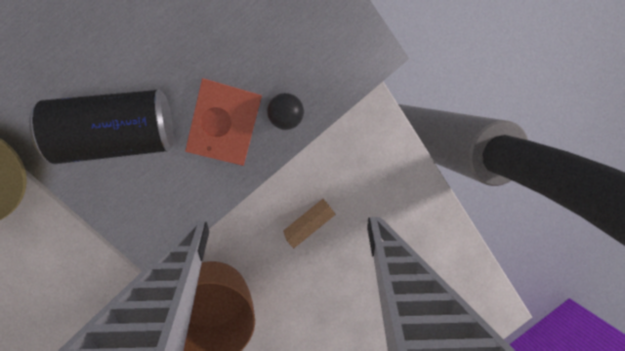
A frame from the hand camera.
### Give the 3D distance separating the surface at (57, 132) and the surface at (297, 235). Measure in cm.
27.6

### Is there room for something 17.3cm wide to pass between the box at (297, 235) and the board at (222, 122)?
no

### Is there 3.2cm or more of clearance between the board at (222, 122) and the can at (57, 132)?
no

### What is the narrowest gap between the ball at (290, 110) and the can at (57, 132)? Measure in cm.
10.8

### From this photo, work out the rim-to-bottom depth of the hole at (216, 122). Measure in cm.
0.8

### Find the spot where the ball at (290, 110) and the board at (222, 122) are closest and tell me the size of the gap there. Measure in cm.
1.1

